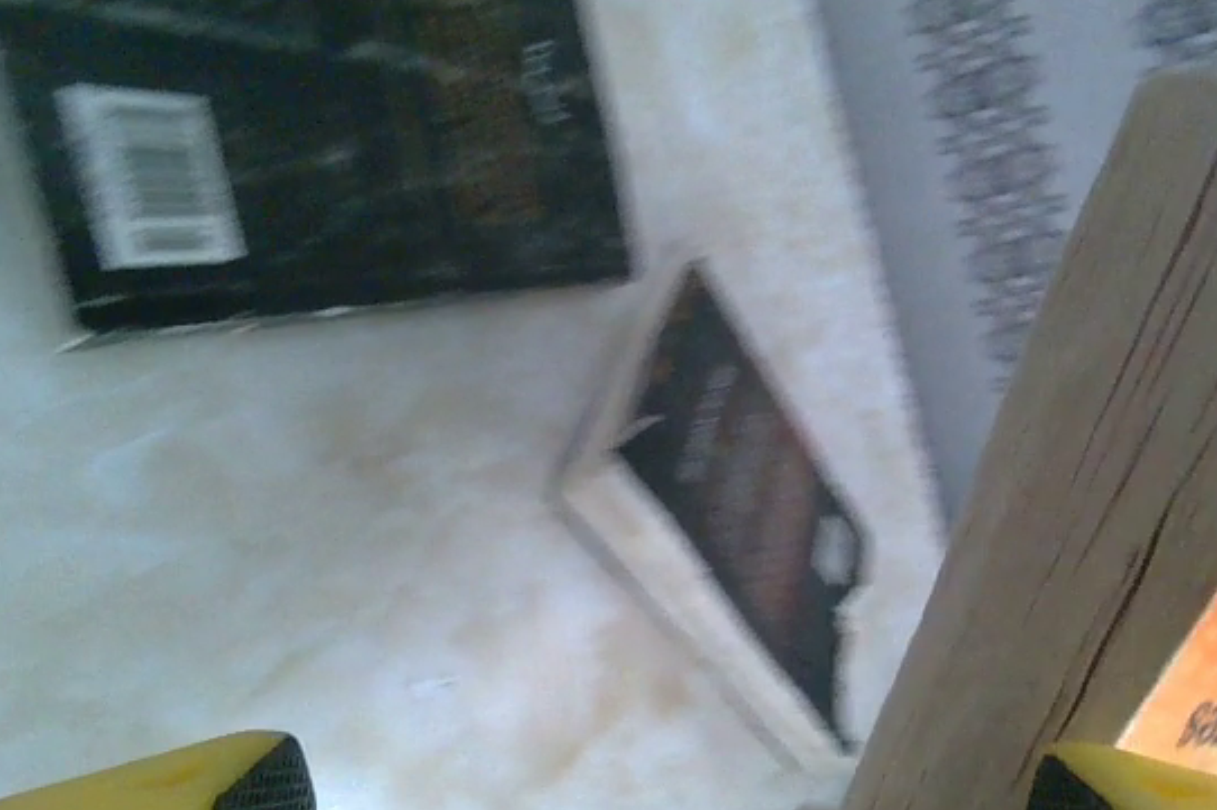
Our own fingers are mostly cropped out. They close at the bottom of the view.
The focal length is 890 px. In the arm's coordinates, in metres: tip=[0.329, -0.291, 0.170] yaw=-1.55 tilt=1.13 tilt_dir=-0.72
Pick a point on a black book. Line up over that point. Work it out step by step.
Black book: at (288, 113)
Going straight down, the gripper lands at: (57, 740)
Offset right in the picture ≈ 0.018 m
Offset up in the picture ≈ 0.154 m
Picture right, in the arm's axes = (cos(yaw), sin(yaw)) = (cos(-1.55), sin(-1.55)) = (0.021, -1.000)
Picture up, in the arm's axes = (-sin(yaw), cos(yaw)) = (1.000, 0.021)
Move = offset right × picture right + offset up × picture up = 0.018 × (0.021, -1.000) + 0.154 × (1.000, 0.021) = (0.154, -0.015) m
New position = tip + move = (0.329, -0.291) + (0.154, -0.015) = (0.483, -0.306) m
Length of the move = √(0.154² + (-0.015)²) = 0.155 m
Already lined up (within 0.02 m)? 0.155 ≥ 0.02, so no
